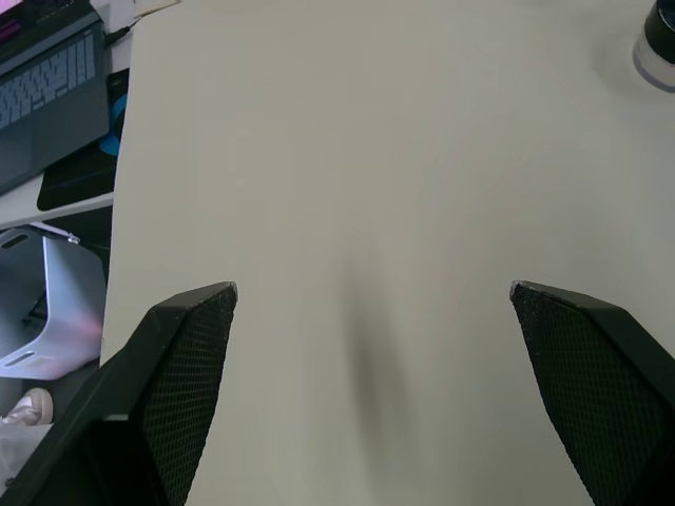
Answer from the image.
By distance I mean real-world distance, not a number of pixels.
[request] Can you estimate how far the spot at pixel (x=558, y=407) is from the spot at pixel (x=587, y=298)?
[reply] 0.022 m
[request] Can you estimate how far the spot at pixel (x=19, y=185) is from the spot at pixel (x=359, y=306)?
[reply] 0.511 m
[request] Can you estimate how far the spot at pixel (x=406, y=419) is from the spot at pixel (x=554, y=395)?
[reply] 0.083 m
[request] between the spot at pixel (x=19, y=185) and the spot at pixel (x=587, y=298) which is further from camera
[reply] the spot at pixel (x=19, y=185)
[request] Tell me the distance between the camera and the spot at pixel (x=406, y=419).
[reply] 0.155 m
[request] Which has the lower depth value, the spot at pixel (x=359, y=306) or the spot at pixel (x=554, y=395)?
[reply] the spot at pixel (x=554, y=395)
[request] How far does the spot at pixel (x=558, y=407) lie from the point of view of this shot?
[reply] 0.080 m
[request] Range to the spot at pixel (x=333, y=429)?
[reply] 0.162 m
